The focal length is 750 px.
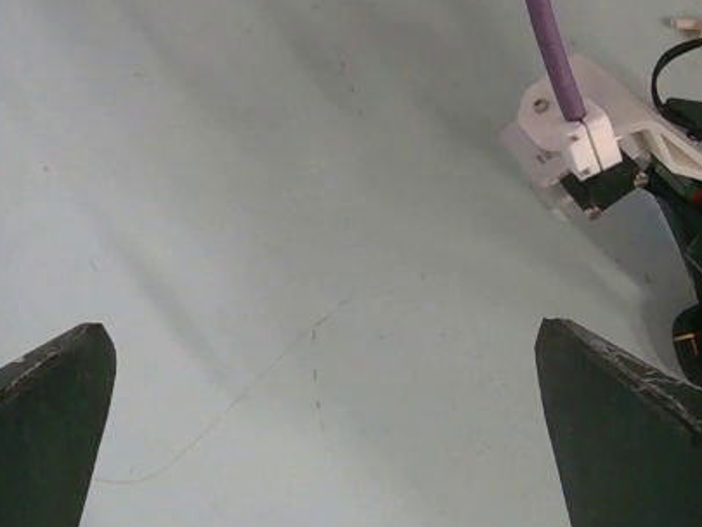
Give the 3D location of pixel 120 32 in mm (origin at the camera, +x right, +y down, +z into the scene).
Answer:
(-139, -139, 440)

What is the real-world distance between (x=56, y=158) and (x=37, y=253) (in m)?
0.06

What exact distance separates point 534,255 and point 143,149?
0.23m

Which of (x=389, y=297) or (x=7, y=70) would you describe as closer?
(x=389, y=297)

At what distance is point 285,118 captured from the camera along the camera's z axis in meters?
0.42

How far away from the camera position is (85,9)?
1.459ft

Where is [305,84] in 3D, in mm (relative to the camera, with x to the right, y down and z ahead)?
(-26, -103, 426)

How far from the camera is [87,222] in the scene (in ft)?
1.35

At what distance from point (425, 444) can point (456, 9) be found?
0.811 feet

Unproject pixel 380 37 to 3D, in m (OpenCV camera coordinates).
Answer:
(0.017, -0.132, 0.432)

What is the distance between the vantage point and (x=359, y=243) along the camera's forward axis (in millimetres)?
402

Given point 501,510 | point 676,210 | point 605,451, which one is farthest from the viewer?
point 501,510

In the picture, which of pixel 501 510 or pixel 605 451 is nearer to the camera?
pixel 605 451

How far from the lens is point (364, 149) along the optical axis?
1.361 ft

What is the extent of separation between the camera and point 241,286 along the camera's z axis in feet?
1.31

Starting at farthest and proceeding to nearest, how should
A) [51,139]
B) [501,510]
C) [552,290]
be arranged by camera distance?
1. [51,139]
2. [552,290]
3. [501,510]

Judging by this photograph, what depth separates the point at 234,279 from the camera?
1.311 ft

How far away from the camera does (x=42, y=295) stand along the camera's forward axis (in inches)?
15.80

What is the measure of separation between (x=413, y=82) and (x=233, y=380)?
0.636ft

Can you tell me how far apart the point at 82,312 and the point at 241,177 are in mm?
113

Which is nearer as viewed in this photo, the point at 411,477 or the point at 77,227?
the point at 411,477

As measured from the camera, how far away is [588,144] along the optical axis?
0.24 metres

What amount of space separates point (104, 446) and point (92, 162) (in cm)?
15.8
